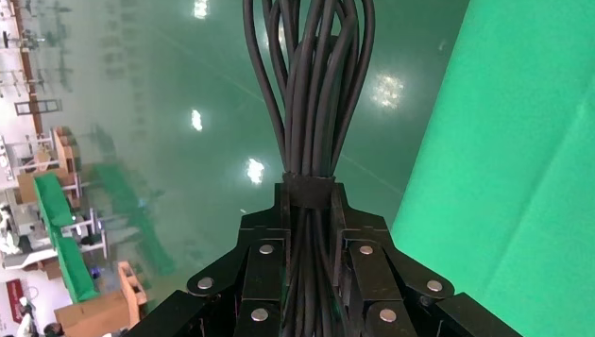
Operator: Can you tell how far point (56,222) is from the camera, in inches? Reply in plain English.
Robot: From the lens, point (56,222) is about 180.5in away.
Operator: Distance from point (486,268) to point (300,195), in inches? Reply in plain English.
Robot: distance from point (300,195) to point (486,268) is roughly 12.0in
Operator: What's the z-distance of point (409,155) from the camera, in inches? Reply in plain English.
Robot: In this image, the depth of point (409,155) is roughly 17.1in.
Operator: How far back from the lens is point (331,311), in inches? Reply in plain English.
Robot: The camera is separated from point (331,311) by 6.0in.
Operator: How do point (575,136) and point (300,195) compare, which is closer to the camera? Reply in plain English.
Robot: In this photo, of point (575,136) and point (300,195), the one closer to the camera is point (300,195).
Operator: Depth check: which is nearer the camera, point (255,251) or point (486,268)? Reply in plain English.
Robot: Comparing point (255,251) with point (486,268), the nearer to the camera is point (255,251).
